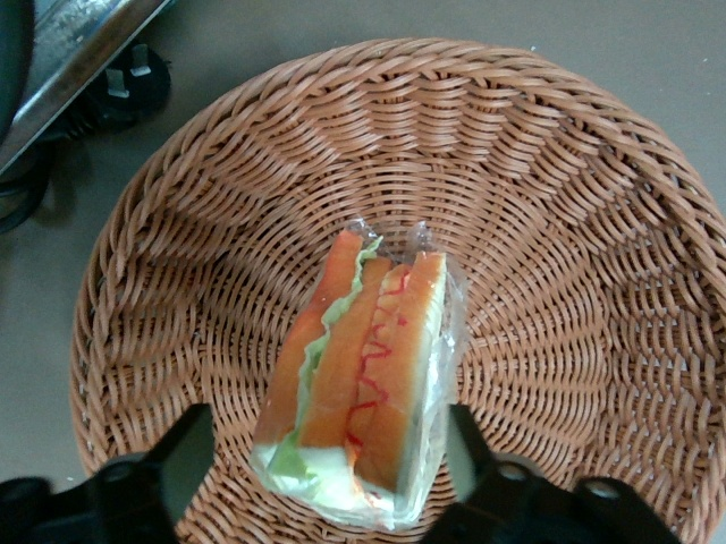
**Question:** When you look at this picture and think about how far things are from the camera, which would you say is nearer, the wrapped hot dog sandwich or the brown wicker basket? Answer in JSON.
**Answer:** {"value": "wrapped hot dog sandwich"}

